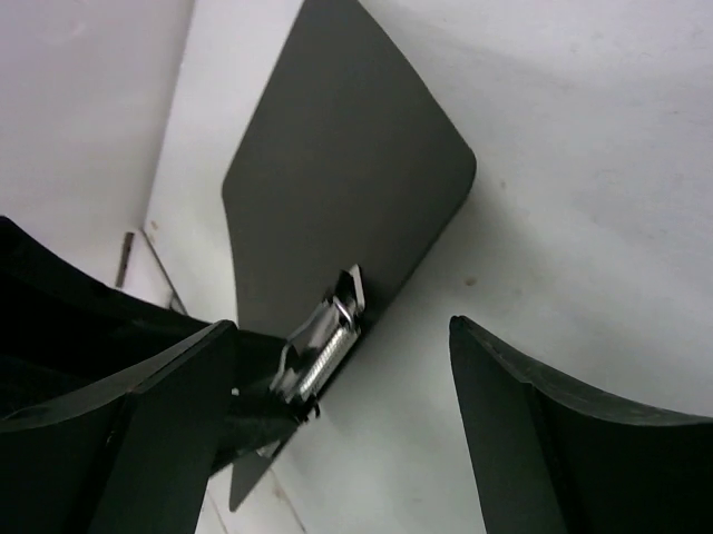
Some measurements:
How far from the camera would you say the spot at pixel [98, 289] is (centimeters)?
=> The depth is 15.9 centimeters.
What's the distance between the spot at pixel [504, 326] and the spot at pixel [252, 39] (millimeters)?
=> It comes to 359 millimeters.
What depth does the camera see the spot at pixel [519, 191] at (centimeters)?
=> Maybe 19.0 centimeters.
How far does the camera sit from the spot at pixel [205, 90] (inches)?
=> Depth: 19.4 inches.
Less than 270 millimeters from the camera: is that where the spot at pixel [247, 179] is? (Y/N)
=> N
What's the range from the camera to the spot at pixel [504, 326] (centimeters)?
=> Maybe 19.1 centimeters.
